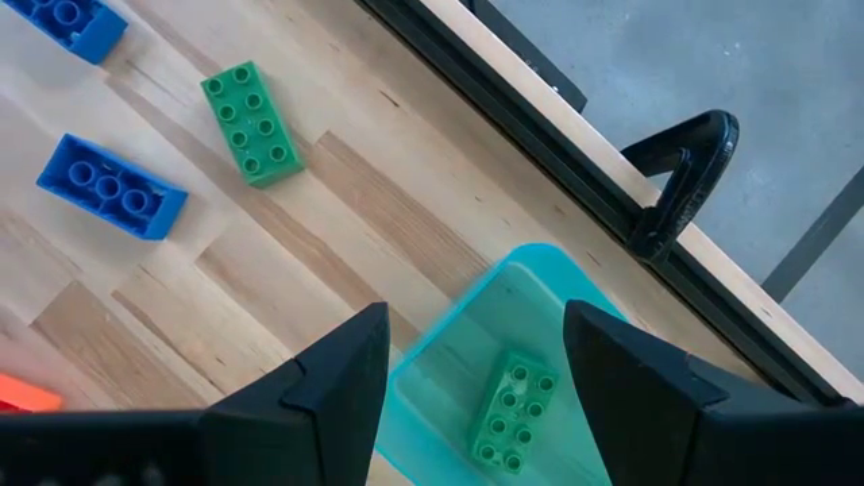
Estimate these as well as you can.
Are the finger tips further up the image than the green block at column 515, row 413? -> Yes.
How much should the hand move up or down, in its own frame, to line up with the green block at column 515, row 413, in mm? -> 126mm down.
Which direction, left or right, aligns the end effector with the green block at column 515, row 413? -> Right.
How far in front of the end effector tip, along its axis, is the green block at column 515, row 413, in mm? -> 108mm.
